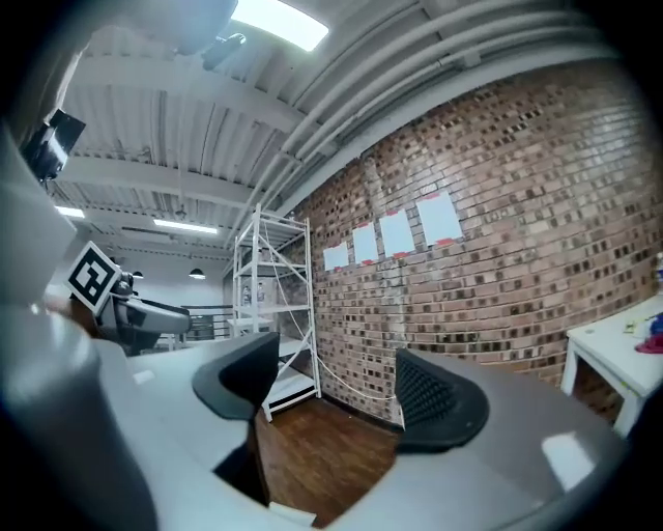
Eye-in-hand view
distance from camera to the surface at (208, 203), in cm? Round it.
around 251 cm

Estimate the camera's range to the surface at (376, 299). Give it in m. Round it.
around 1.07 m

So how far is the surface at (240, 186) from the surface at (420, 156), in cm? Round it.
around 257 cm

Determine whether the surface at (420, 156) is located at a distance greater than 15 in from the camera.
yes

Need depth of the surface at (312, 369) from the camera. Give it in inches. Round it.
around 58 in

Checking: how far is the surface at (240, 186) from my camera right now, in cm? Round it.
around 224 cm

